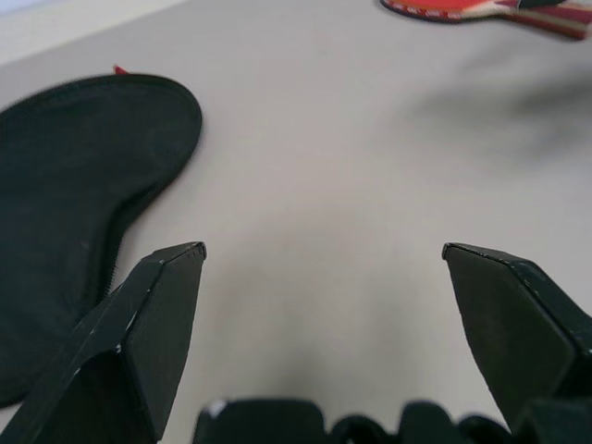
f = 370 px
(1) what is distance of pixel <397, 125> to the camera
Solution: It's roughly 26.1 centimeters from the lens.
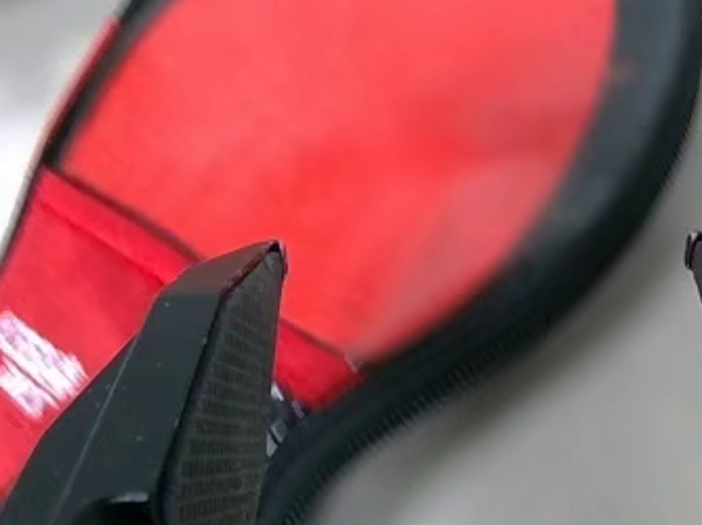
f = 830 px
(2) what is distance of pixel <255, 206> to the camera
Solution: It's roughly 20.6 centimeters from the lens.
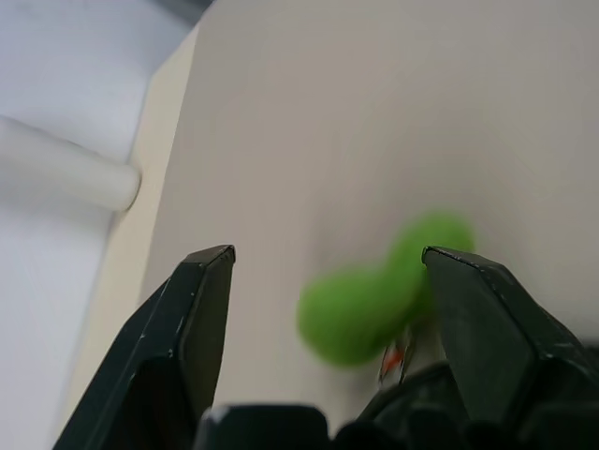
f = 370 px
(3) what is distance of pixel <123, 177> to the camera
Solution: It's roughly 57.7 centimeters from the lens.
